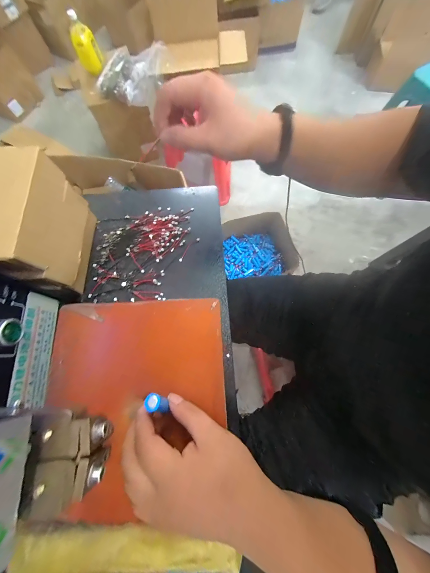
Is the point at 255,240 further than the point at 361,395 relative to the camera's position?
Yes

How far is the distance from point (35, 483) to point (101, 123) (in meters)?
1.394

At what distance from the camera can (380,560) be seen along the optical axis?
0.197 meters

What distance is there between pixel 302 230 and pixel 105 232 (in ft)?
3.394

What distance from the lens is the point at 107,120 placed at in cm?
104.9

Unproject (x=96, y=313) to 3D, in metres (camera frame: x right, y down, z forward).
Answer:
(-0.149, 0.034, 0.267)

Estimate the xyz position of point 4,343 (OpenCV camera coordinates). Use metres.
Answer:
(-0.224, 0.061, 0.227)

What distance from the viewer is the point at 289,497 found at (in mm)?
194

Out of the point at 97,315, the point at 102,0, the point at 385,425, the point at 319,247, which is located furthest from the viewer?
the point at 102,0

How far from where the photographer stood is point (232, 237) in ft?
3.442

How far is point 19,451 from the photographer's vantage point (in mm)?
116

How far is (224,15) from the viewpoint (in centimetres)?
119.7

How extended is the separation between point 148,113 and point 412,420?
1.469m

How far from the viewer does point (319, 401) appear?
17.91 inches

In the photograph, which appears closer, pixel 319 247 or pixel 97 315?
pixel 97 315

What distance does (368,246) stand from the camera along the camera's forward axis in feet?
3.627

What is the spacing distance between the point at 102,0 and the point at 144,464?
7.828 feet

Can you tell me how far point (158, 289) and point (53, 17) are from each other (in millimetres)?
2126

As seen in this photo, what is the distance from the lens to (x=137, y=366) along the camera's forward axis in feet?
0.808

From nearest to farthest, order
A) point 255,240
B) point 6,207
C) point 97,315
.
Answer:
point 97,315 → point 6,207 → point 255,240

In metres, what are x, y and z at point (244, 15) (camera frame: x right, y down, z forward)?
(0.173, -1.597, 1.260)

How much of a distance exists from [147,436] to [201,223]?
0.357 m

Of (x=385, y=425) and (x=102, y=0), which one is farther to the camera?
(x=102, y=0)
